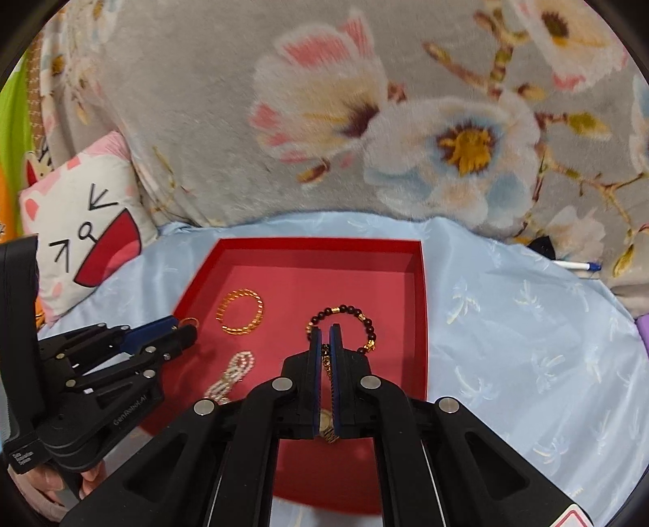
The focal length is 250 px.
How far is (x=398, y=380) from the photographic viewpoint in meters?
0.20

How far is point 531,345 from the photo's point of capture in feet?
0.60

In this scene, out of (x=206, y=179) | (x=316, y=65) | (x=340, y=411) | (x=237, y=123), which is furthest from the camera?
(x=206, y=179)

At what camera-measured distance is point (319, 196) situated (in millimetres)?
353

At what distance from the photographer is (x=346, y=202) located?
348 mm

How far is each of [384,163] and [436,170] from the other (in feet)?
0.21

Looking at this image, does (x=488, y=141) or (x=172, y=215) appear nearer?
(x=488, y=141)

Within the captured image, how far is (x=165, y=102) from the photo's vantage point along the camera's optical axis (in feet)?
0.85

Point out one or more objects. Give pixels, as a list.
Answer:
- cat-face cushion (82, 231)

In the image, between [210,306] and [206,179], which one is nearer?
[210,306]

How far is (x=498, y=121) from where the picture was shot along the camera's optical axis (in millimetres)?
177

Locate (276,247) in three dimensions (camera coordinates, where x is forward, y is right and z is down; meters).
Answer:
(0.292, -0.059, -0.030)

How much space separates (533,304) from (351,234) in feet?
0.82

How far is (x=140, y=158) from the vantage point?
383 mm

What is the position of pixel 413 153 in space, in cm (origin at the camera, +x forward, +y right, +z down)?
(25.3, 10.0, -13.7)

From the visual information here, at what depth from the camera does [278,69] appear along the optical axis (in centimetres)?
20.8

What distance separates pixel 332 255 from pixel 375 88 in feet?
0.63

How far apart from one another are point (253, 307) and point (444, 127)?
0.29 meters
